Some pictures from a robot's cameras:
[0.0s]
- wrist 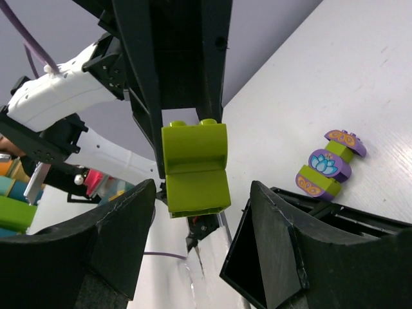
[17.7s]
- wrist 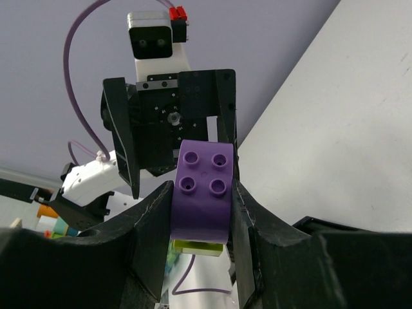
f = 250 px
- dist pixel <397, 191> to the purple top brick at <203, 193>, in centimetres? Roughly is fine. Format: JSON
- {"value_cm": 36}
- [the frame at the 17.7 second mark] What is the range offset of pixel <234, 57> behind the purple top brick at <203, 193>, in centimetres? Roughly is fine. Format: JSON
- {"value_cm": 57}
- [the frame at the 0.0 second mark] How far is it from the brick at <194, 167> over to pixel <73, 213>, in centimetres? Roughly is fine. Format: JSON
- {"value_cm": 185}
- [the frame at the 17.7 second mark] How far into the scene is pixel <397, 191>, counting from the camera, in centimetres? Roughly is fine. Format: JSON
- {"value_cm": 36}
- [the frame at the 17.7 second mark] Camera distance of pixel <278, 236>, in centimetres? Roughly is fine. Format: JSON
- {"value_cm": 7}
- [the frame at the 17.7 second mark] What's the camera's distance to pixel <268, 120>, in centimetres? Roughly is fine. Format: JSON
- {"value_cm": 72}
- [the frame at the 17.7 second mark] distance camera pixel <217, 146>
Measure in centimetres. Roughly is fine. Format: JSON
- {"value_cm": 15}
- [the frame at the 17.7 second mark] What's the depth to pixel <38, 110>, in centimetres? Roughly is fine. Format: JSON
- {"value_cm": 70}
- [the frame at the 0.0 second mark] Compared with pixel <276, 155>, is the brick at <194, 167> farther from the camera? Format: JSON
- {"value": false}
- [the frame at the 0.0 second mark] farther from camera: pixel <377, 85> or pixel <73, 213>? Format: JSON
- {"value": "pixel <73, 213>"}
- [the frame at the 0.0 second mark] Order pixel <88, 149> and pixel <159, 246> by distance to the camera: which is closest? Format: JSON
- {"value": "pixel <88, 149>"}
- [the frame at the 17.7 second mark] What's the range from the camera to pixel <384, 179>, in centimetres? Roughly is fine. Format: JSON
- {"value_cm": 38}
